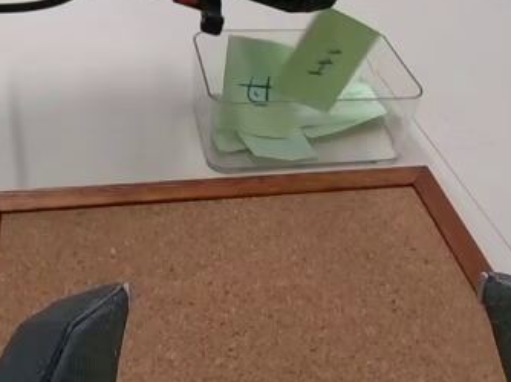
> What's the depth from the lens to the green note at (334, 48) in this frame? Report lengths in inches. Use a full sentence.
From the viewpoint of this photo, the green note at (334, 48) is 16.2 in away.
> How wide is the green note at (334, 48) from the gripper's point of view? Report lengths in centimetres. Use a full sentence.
Measured across, the green note at (334, 48) comes to 4.5 cm.
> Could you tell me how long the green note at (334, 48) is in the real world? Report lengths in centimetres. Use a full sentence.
The longest measurement of the green note at (334, 48) is around 6.8 cm.
